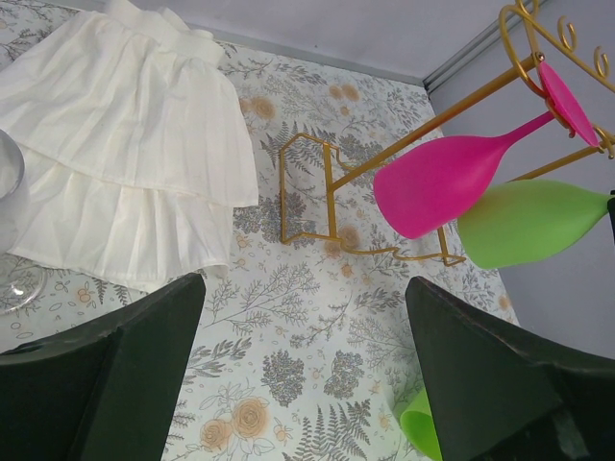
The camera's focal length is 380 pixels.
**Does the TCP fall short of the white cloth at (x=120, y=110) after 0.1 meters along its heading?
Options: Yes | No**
Yes

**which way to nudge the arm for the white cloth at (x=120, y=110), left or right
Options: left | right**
left

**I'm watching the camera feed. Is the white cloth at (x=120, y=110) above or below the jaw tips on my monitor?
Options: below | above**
above

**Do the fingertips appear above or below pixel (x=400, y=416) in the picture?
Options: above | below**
above

